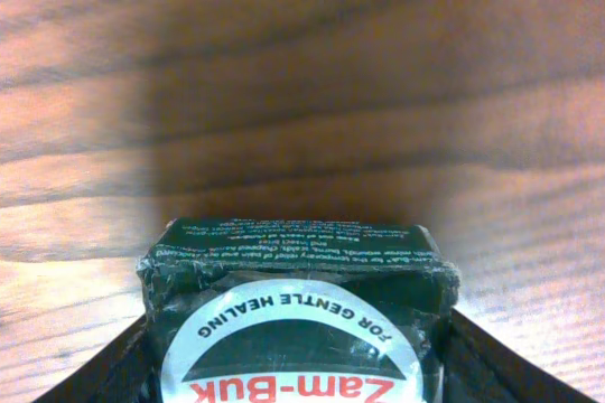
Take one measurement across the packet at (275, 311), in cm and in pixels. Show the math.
Actual span ≈ 6.0 cm
Opposite edges: (147, 309), (449, 315)
Span in pixels = √((449 - 147)² + (315 - 309)²) = 302 px
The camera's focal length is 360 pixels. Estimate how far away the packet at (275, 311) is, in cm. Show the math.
Distance = focal length · actual span / span in pixels = 360 · 6.0 / 302 = 7.2 cm
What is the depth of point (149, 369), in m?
0.08
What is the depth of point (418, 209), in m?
0.10
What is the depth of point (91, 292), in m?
0.11
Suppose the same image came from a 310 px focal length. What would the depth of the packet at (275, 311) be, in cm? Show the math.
Distance = focal length · actual span / span in pixels = 310 · 6.0 / 302 = 6.2 cm
